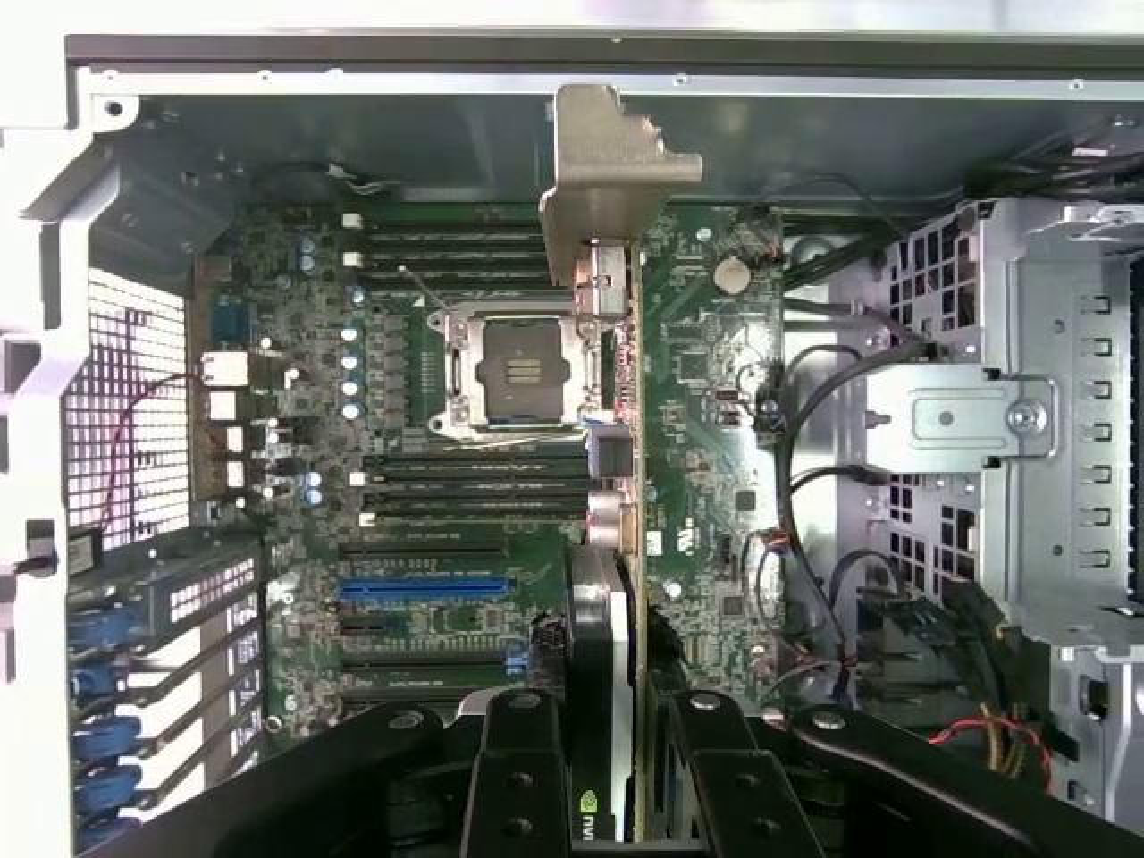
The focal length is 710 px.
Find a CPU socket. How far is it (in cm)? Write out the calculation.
Location: (522, 361)
Opposite edges: (446, 372), (600, 369)
Size in the image = sqrt((600 - 446)**2 + (372 - 369)**2) = 154 px
Real size ~ 8.3 cm
Depth = focal length * real size / size in the image = 710 * 8.3 / 154 = 38.3 cm
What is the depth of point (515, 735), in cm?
9.5
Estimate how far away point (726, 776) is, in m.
0.084
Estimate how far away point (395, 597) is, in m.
0.381
